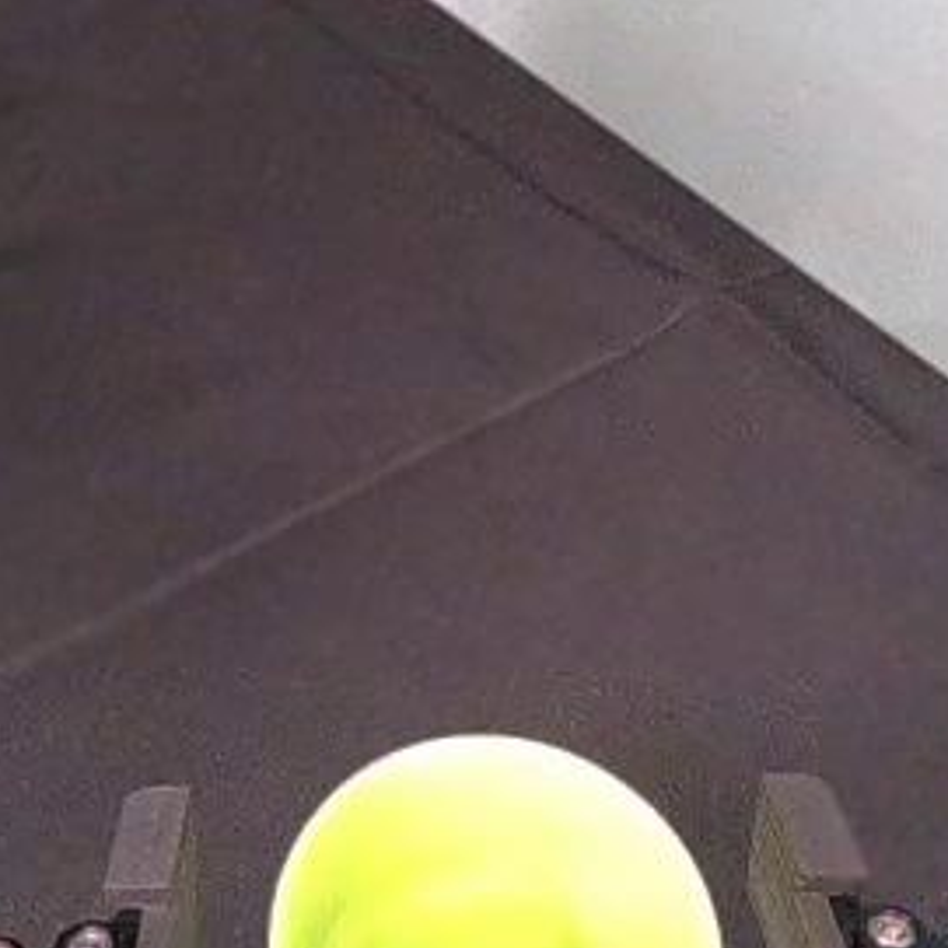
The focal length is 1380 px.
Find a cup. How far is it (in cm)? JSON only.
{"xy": [487, 932], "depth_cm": 23.7}
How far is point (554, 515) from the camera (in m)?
0.387
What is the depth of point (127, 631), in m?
0.351
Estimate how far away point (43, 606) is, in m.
0.354
